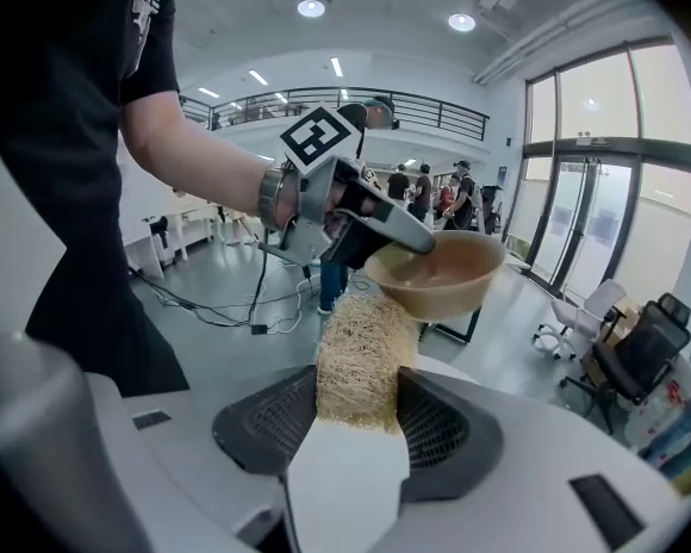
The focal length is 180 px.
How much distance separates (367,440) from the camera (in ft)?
0.743

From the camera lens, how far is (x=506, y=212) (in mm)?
2796

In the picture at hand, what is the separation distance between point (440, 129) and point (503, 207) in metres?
2.177

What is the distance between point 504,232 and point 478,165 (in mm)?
1766

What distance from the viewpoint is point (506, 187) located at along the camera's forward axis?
2591mm

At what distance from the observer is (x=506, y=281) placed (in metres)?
2.242

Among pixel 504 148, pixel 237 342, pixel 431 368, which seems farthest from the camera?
pixel 504 148

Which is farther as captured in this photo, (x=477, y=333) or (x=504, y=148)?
(x=504, y=148)

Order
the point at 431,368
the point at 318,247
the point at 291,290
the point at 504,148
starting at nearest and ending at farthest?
the point at 318,247 < the point at 431,368 < the point at 291,290 < the point at 504,148

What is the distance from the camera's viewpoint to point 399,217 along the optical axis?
0.534 ft

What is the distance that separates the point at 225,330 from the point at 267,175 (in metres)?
1.491

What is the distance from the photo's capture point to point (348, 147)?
13.9 cm

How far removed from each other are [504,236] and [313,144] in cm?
457.9

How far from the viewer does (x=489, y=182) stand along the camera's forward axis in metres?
3.023

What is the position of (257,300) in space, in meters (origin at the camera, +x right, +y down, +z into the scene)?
(-0.812, 0.225, 1.584)

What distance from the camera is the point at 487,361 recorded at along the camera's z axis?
3.422 feet

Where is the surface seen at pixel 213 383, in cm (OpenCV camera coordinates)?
(-82.6, 65.5, 89.0)

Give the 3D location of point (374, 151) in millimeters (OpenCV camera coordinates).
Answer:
(711, -3234, 4054)

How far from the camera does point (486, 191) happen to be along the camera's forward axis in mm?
2865

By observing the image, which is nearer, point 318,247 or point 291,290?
point 318,247

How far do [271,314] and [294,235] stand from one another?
1.450 metres

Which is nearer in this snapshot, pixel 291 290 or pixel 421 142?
pixel 291 290

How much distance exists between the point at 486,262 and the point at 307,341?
1276mm
